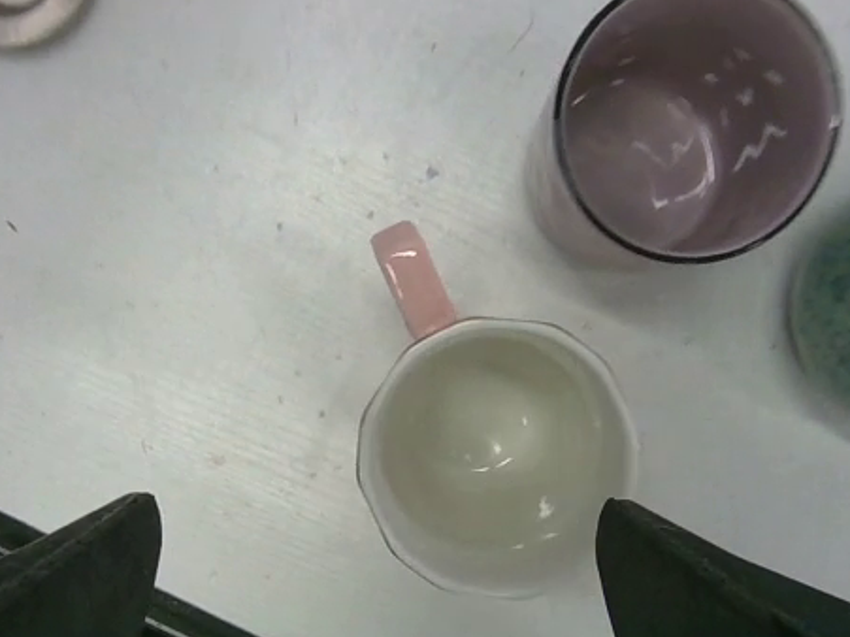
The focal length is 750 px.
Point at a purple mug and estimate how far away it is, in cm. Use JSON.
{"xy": [686, 132], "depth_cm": 30.8}
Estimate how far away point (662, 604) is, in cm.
11.5
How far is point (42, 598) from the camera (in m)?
0.098
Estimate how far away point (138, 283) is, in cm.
32.6
